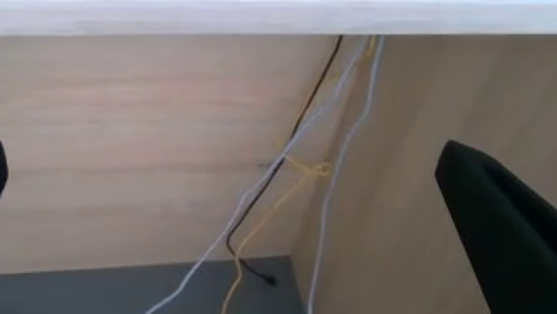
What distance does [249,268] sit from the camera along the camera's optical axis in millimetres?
1231

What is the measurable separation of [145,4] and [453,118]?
557mm

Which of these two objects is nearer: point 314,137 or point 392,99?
point 392,99

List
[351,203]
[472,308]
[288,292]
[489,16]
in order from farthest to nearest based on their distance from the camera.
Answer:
1. [288,292]
2. [351,203]
3. [472,308]
4. [489,16]

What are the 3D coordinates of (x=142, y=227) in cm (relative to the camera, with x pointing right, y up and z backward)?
(-27.8, -14.6, -110.2)

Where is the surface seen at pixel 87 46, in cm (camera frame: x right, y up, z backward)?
(-27.5, 15.7, -77.9)

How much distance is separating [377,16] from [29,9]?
0.14 m

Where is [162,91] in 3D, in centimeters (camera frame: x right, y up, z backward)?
(-18.5, 10.1, -87.0)

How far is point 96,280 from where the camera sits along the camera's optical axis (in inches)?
44.81

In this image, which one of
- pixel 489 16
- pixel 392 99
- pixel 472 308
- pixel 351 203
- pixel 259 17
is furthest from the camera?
pixel 351 203

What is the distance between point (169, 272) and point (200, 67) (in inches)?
20.52

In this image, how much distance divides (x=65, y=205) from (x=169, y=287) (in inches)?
11.70

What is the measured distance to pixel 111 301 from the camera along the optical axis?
1.11m

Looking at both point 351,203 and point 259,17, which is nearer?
point 259,17

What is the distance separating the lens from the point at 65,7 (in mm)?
207

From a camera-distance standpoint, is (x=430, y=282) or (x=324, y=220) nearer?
(x=430, y=282)

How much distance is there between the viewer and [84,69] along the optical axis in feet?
2.64

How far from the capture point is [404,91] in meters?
0.81

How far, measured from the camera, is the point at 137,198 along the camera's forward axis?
1.03m

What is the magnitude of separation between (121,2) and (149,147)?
2.485 ft

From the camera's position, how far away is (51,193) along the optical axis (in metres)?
0.97

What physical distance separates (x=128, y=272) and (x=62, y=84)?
0.51 meters

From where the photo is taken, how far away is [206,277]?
1.19 m
